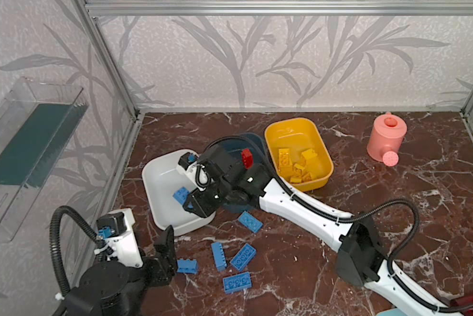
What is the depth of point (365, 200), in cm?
100.5
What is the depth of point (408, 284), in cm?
66.1
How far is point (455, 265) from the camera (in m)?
0.887
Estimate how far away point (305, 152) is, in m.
1.085
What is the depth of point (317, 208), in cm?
65.2
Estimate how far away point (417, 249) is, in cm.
91.7
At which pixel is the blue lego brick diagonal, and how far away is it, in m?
(246, 253), 0.886 m
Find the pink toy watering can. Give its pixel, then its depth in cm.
(389, 129), 102.2 cm
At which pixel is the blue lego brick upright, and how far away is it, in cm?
(217, 246), 89.4 cm
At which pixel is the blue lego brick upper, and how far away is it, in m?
(252, 221), 0.959 m
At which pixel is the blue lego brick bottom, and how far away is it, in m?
(238, 282), 0.845 m
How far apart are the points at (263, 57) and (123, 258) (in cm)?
75.0
